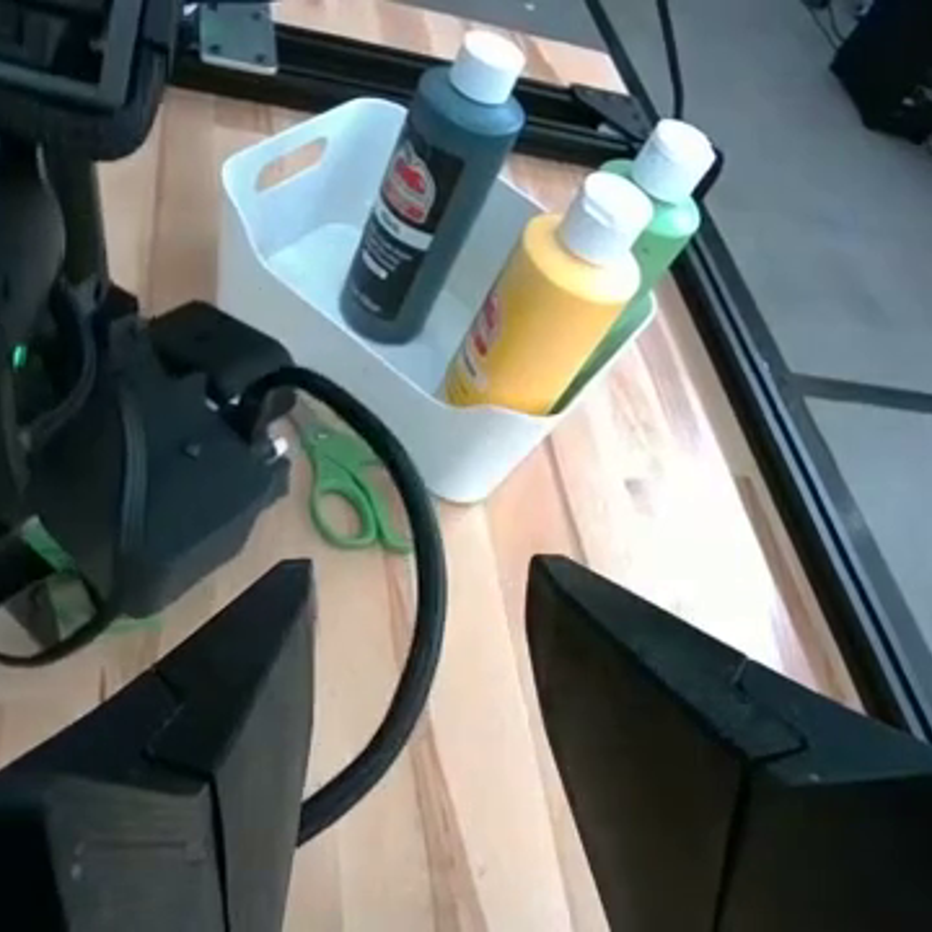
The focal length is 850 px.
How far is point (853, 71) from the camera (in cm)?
316.4
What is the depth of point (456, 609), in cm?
38.2
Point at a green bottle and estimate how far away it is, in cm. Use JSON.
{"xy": [669, 166], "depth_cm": 34.2}
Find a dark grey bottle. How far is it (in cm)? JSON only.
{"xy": [462, 125], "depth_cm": 35.7}
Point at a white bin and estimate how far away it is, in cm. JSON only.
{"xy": [291, 236], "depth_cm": 47.5}
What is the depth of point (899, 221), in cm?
274.2
